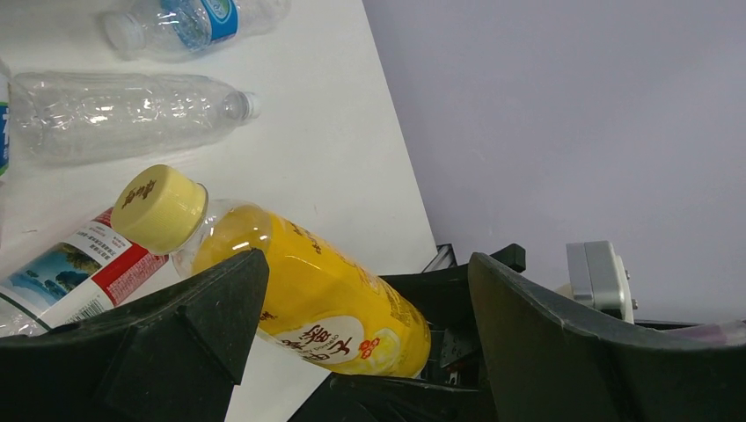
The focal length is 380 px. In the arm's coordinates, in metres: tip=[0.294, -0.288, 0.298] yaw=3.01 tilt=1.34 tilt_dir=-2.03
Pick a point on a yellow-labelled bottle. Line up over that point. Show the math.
Yellow-labelled bottle: pixel (338, 316)
Spot straight below the gripper: (291, 266)
Offset right in the picture ≈ 0.031 m
Offset up in the picture ≈ -0.022 m
Picture right, in the arm's axes = (cos(yaw), sin(yaw)) = (cos(3.01), sin(3.01)) = (-0.991, 0.131)
Picture up, in the arm's axes = (-sin(yaw), cos(yaw)) = (-0.131, -0.991)
Move = offset right * picture right + offset up * picture up = 0.031 * (-0.991, 0.131) + (-0.022) * (-0.131, -0.991) = (-0.028, 0.026) m
New position = tip + move = (0.294, -0.288) + (-0.028, 0.026) = (0.266, -0.262) m
Length of the move = sqrt((-0.028)^2 + 0.026^2) = 0.038 m
Lined up to begin with (within 0.02 m)? 0.038 >= 0.02, so no
